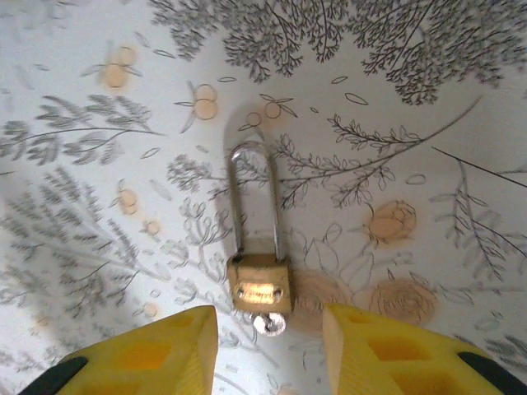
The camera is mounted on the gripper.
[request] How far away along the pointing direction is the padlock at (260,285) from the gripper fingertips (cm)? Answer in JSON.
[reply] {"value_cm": 4.7}
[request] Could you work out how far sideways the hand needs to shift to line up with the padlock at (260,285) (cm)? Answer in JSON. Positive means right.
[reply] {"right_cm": -0.3}
